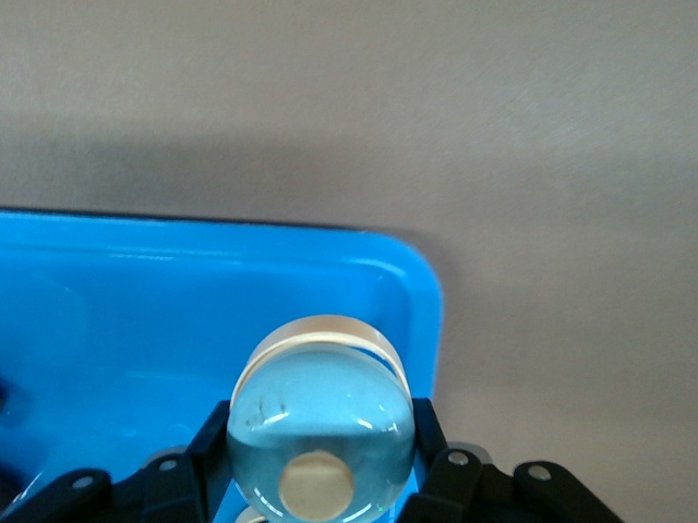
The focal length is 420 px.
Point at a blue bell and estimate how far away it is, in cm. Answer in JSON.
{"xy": [322, 430], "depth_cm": 11.5}
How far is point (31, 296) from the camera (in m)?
0.23
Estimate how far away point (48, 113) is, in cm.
20.3
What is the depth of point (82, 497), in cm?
9.8
